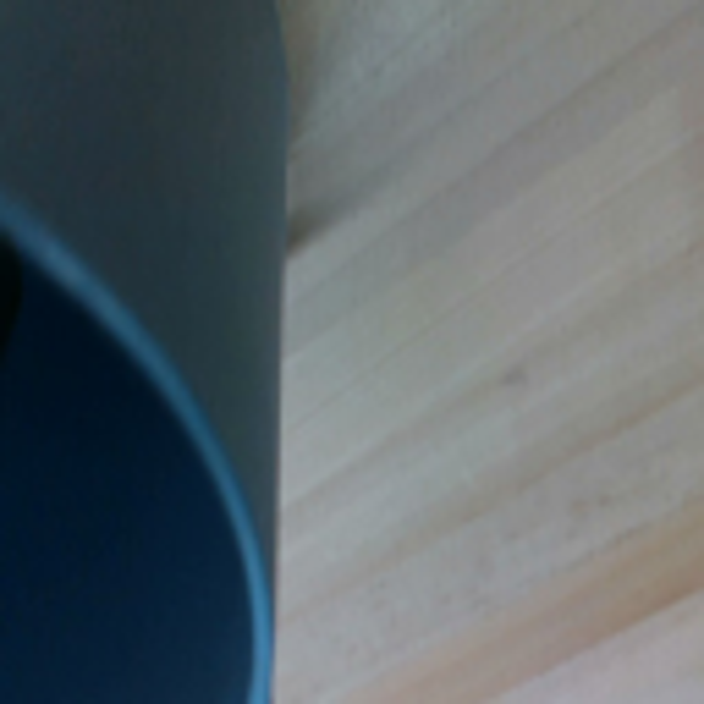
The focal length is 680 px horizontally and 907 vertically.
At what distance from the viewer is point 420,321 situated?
0.18 meters

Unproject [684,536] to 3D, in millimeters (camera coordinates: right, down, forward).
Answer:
(106, 45, 220)

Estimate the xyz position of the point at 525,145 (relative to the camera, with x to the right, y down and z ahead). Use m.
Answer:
(0.040, -0.035, 0.157)

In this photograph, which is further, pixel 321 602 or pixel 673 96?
pixel 321 602

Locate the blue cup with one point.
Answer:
[123, 360]

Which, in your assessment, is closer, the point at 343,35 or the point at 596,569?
the point at 343,35

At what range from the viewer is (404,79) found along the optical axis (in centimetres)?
14.9

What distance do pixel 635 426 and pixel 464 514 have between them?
5.3cm

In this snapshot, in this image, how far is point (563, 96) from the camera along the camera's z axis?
0.15 metres

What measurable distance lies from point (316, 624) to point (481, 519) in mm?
64

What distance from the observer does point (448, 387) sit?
0.620 feet

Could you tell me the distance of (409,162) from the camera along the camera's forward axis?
0.517ft

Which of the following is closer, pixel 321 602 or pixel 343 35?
pixel 343 35

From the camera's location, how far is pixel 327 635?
236mm

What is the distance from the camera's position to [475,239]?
0.551 feet

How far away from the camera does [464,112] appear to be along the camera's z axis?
6.02 inches

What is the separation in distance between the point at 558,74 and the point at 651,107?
23 mm

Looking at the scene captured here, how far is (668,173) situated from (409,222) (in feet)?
0.20
